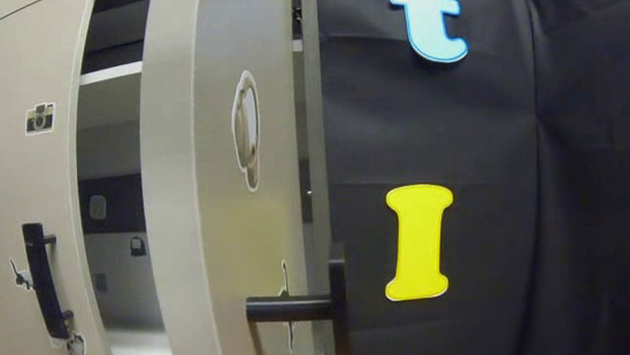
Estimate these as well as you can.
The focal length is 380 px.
What's the depth to the surface at x=524, y=14? Reply in plain English.

The surface at x=524, y=14 has a depth from the camera of 71.1 cm.

Are the camera and the surface at x=473, y=7 separated by more than 50 cm?

Yes.

How far are the surface at x=473, y=7 and the surface at x=469, y=49 from each other? Reply in plain English.

The estimated distance from the surface at x=469, y=49 to the surface at x=473, y=7 is 13.5 cm.

how far away is the surface at x=498, y=225 from the camera in this shot
Reply in plain English.

By my estimate, the surface at x=498, y=225 is 72.5 cm from the camera.

What distance is the surface at x=509, y=288 from the camera at? Reply in plain English.

The surface at x=509, y=288 sits 72.6 cm from the camera.

Calculate the distance from the surface at x=509, y=288 to the surface at x=524, y=14. Reply in plain English.

The actual distance between the surface at x=509, y=288 and the surface at x=524, y=14 is close to 75.8 cm.

